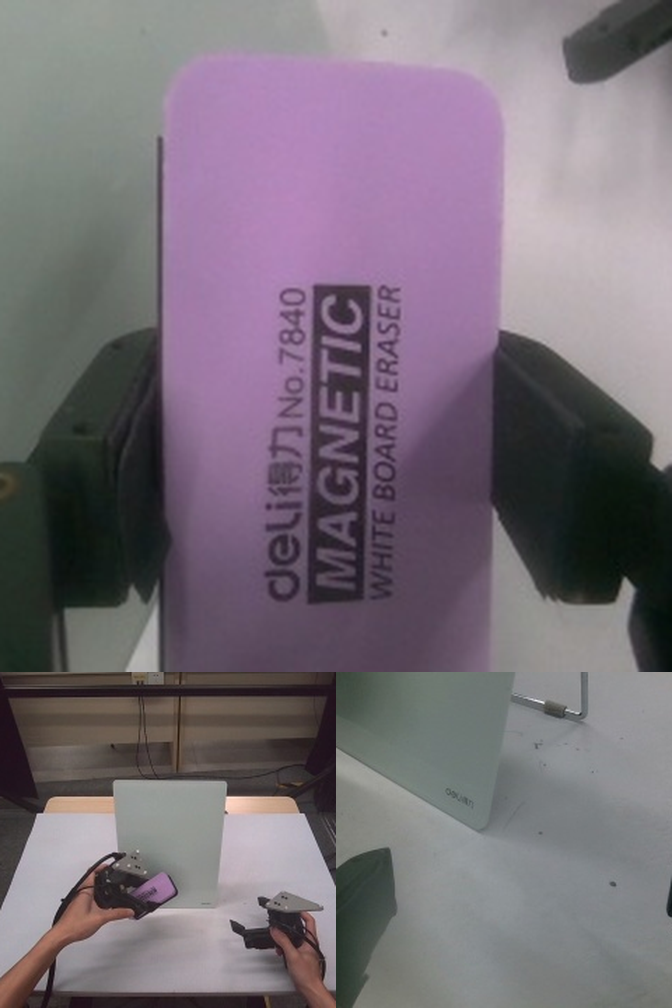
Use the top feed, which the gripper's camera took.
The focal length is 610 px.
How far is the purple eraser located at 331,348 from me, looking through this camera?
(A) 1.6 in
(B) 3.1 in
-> B
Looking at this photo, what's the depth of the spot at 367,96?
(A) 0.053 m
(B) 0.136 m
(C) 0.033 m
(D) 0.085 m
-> D
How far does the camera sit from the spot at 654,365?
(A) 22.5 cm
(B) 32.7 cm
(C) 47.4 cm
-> A
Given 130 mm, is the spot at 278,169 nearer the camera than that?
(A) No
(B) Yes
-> B
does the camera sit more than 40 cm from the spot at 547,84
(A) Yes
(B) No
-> B
